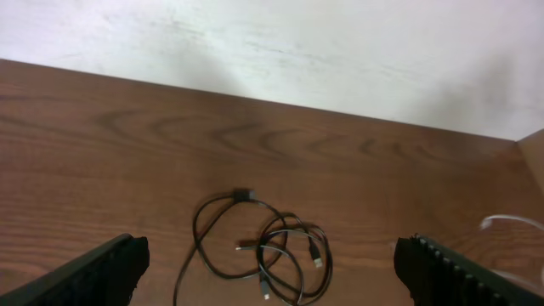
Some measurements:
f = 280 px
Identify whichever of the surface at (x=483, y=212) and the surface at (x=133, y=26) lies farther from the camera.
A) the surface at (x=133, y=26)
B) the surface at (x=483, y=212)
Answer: B)
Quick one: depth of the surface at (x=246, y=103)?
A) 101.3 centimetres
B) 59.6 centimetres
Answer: B)
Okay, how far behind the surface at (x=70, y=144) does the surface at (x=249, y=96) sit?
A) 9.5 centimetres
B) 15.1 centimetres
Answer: B)
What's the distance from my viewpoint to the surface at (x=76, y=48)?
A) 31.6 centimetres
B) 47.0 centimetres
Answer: B)
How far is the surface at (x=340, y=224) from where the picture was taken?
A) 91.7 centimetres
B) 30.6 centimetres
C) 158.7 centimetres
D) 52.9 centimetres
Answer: D)
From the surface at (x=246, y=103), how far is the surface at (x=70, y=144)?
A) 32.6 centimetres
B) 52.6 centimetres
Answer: A)
